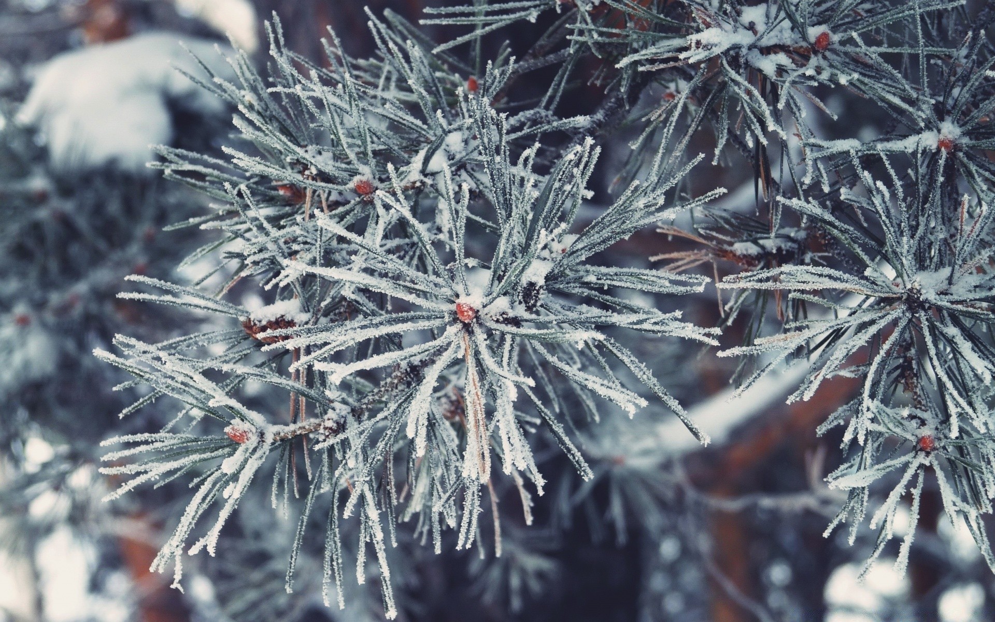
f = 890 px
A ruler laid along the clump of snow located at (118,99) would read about 14 cm.
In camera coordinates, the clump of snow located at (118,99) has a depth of 58 cm.
